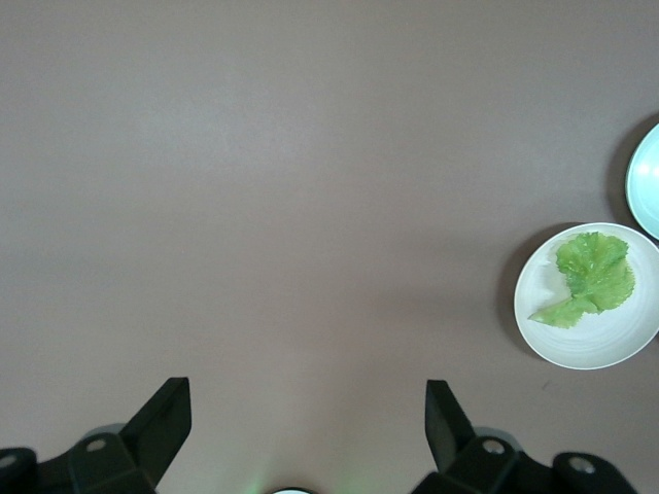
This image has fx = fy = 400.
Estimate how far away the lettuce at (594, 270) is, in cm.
59.2
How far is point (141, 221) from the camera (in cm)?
62.5
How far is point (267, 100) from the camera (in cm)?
58.3
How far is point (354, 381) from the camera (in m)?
0.66
